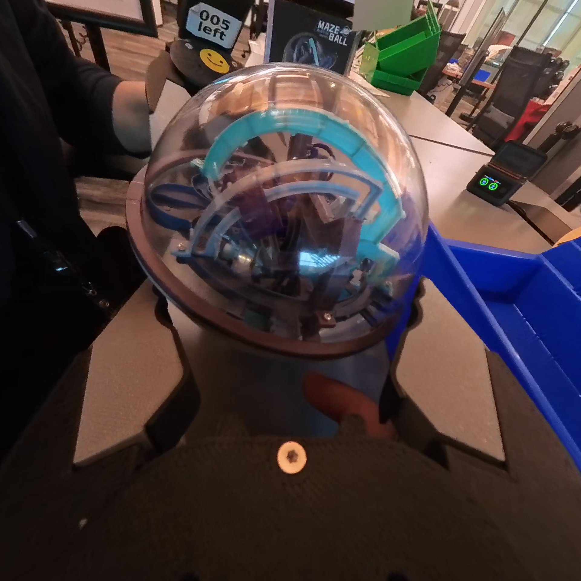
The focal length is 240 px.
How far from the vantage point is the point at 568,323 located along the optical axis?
239 millimetres

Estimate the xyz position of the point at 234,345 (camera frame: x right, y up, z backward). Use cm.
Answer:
(-2.3, -2.3, -10.0)

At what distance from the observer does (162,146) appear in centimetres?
10.2

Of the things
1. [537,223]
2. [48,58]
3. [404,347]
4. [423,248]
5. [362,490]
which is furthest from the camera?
[537,223]

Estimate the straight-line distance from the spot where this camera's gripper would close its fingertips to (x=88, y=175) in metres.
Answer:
0.454

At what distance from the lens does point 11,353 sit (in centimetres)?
20.8

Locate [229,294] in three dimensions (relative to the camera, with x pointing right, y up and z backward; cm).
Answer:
(-2.3, -0.2, -9.4)

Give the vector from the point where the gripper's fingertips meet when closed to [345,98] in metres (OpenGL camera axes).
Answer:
(0.024, 0.067, 0.050)

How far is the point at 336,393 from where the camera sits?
0.131 metres

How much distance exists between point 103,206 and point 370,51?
1481mm

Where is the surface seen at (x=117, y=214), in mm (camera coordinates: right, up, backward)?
(-926, 410, -1308)

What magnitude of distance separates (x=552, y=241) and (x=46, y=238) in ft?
2.343

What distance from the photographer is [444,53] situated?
1.703m

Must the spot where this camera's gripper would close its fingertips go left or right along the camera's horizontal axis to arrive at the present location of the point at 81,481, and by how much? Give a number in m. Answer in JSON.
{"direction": "left", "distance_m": 0.042}

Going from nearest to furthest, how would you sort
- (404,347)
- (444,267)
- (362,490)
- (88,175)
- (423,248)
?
1. (362,490)
2. (404,347)
3. (423,248)
4. (444,267)
5. (88,175)

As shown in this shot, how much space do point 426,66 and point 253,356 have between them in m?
1.322

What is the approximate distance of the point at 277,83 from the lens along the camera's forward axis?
0.102 metres

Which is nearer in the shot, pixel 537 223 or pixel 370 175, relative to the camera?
pixel 370 175

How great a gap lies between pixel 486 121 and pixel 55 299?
3338 millimetres

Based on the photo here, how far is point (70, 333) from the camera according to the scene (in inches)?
9.89

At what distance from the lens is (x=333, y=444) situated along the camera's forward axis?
0.052 meters

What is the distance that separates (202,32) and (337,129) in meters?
0.219

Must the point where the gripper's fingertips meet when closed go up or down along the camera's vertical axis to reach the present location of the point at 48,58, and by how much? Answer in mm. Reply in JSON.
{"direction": "up", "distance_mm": 252}

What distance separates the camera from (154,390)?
0.219 feet

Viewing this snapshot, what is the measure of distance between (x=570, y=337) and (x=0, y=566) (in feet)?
1.222

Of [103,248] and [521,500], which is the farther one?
[103,248]

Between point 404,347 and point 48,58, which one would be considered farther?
point 48,58
